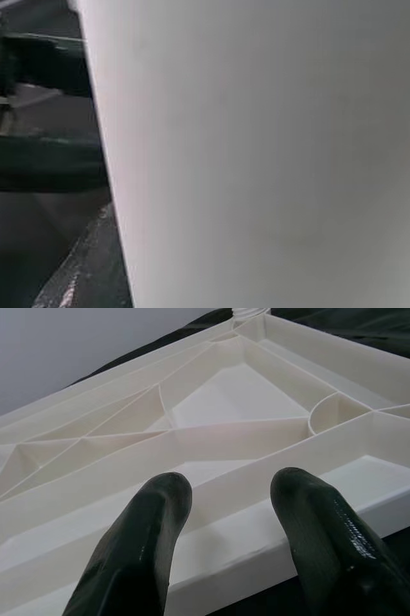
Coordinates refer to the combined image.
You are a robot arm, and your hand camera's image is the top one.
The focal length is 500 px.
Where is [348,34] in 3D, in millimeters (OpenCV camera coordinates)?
(13, -11, 44)

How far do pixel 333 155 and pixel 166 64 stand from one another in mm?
19

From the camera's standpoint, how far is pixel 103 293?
0.062 metres

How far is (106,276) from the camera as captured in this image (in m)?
0.064

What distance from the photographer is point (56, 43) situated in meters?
0.204

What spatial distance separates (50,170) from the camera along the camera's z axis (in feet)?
0.565

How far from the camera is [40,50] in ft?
0.667

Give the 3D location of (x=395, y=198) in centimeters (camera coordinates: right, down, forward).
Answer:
(2.0, 0.5, 5.2)

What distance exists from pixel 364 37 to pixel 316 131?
0.033 ft

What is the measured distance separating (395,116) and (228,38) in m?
0.018

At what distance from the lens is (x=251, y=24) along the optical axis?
1.75 inches

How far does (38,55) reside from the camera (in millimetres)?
204

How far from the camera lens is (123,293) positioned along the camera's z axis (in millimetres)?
61

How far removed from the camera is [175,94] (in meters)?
0.050

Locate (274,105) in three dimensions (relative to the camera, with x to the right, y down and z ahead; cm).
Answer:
(0.7, -0.5, 4.8)

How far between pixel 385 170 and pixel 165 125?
0.023 m
